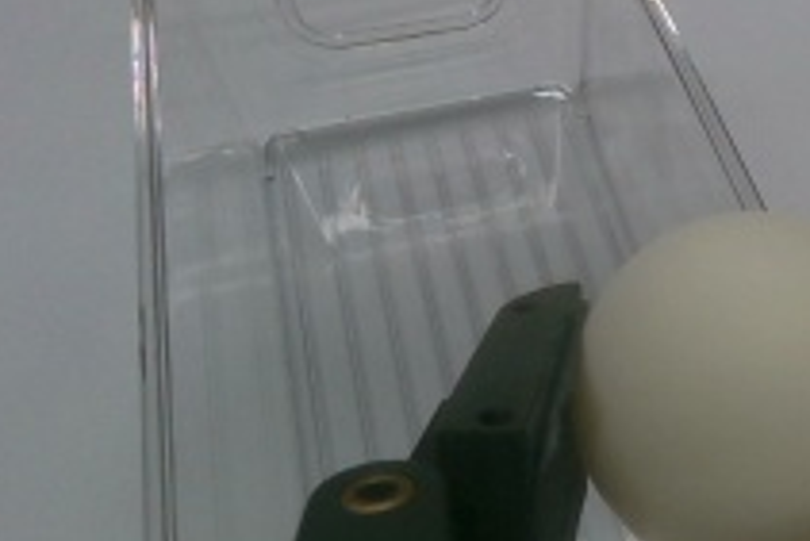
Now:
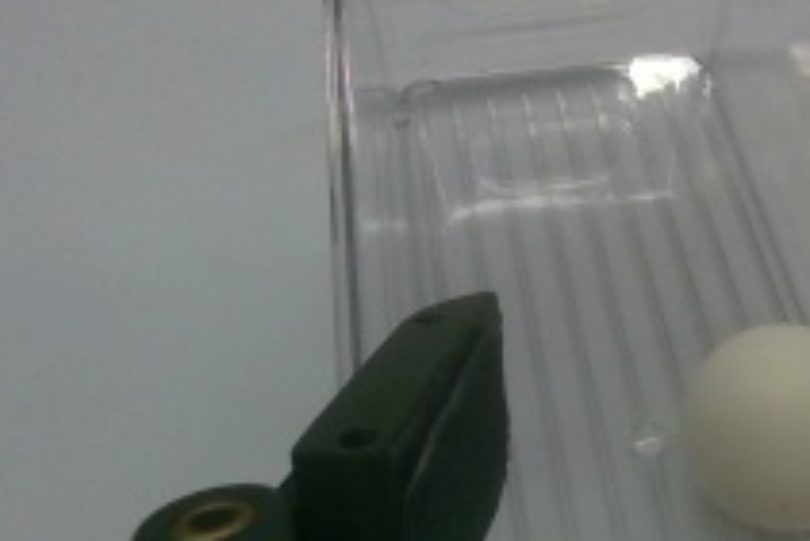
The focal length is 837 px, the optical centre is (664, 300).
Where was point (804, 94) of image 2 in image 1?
[669, 118]
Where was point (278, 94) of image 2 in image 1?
[136, 151]
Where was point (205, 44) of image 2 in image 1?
[56, 101]
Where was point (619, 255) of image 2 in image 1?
[490, 296]
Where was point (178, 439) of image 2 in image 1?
[46, 520]
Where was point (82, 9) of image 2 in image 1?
out of view
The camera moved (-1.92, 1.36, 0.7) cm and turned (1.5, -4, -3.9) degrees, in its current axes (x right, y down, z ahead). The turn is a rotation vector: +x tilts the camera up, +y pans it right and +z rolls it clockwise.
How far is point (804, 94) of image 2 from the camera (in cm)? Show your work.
Same point in image 1: (669, 118)
Lens distortion: small
Corrected for the turn = (669, 118) rotated by (-1.5, 4, 3.9) degrees = (739, 143)
Parallax in x = 739 - 804 = -65 px
Pixels from centre = 739 - 664 = 75 px
Depth = (focal length × move right - pixels from centre × move ahead) / parallax = (837 × (-1.92) - 75 × 0.7) / (-65) = (-1607.04 - 52.5) / (-65) = -1659.54 / (-65) = 25.5 cm
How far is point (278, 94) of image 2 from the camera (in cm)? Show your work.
Same point in image 1: (136, 151)
Lens distortion: small
Corrected for the turn = (136, 151) rotated by (-1.5, 4, 3.9) degrees = (226, 147)
Parallax in y = 147 - 94 = 53 px
Pixels from centre = 147 - 300 = -153 px
Depth = (focal length × move down - pixels from centre × move ahead) / parallax = (837 × 1.36 - (-153) × 0.7) / 53 = (1138.32 - (-107.1)) / 53 = 1245.42 / 53 = 23.5 cm
